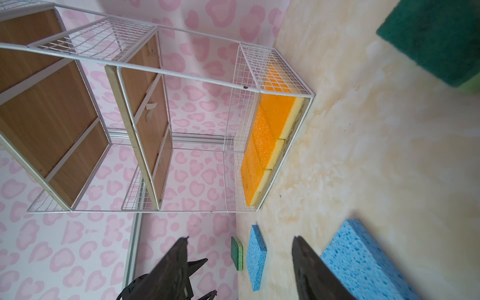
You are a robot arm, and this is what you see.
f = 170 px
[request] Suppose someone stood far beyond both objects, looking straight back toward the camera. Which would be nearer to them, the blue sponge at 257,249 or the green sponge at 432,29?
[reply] The blue sponge.
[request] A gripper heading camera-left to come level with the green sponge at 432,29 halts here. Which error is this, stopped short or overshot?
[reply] Overshot.
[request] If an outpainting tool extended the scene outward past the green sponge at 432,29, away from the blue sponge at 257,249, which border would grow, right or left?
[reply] Right.
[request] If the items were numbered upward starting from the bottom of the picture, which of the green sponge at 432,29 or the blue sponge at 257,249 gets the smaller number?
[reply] The blue sponge.
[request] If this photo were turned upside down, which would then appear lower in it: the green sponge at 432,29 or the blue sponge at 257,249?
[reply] The green sponge.
